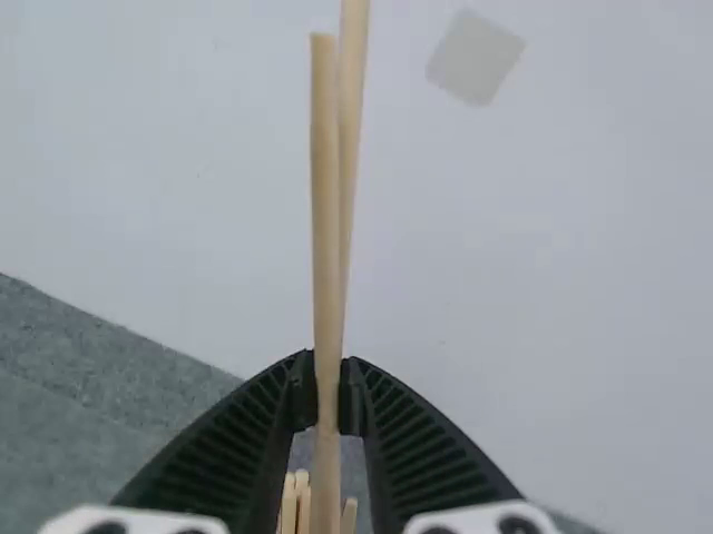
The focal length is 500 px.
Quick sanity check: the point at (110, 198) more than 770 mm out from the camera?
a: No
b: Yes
a
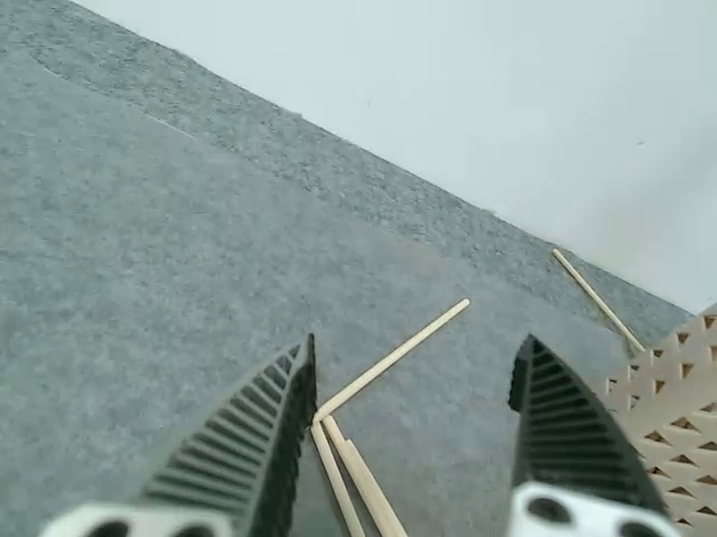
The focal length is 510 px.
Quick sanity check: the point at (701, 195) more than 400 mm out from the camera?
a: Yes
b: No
a
